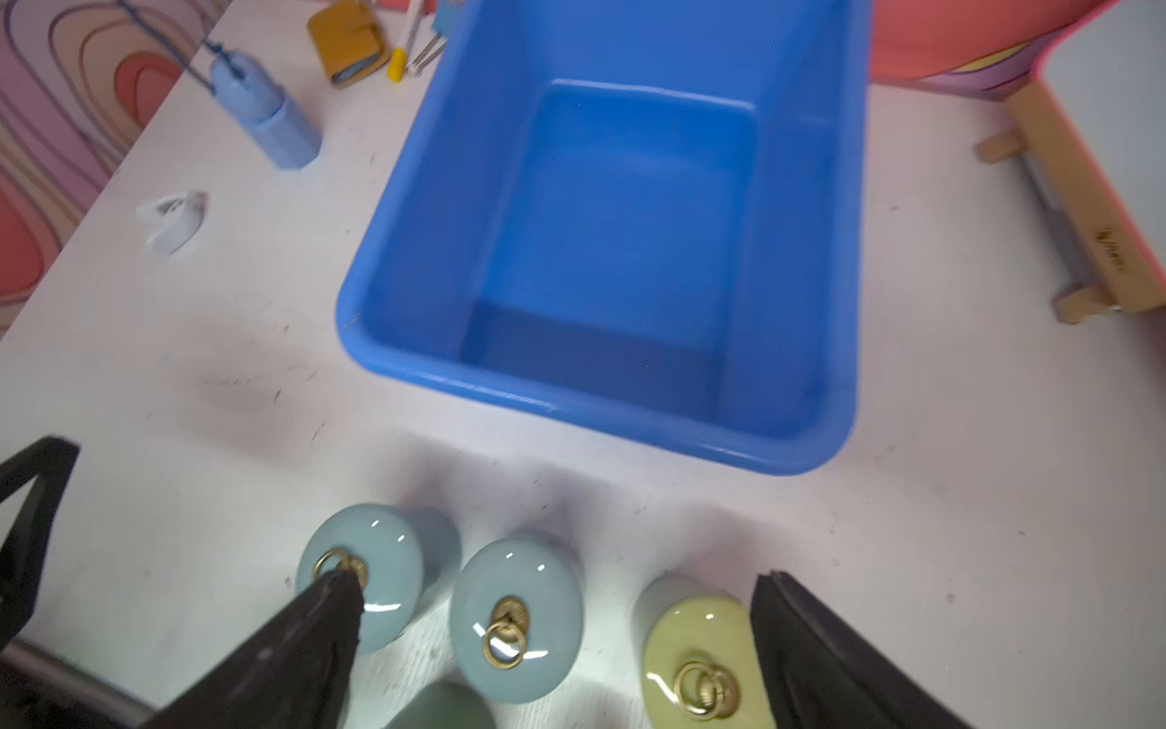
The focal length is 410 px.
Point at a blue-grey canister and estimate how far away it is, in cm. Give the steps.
Location: (390, 554)
Opposite edges: (333, 515), (425, 605)
Span in the image = sqrt((425 - 333)**2 + (605 - 515)**2) = 129 px
Actual span ~ 7.8 cm
Depth = focal length * actual span / span in the image = 410 * 7.8 / 129 = 24.8 cm
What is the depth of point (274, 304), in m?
0.41
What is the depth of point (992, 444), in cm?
32.0
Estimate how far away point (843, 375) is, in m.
0.22
